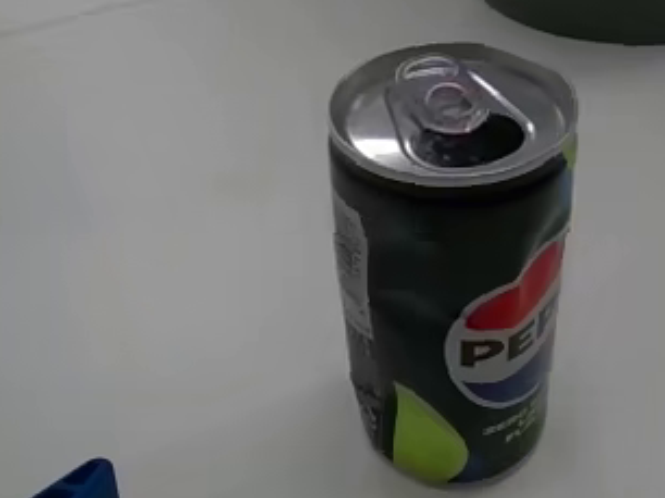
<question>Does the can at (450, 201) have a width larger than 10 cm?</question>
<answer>No</answer>
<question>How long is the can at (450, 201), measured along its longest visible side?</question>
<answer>11.4 cm</answer>
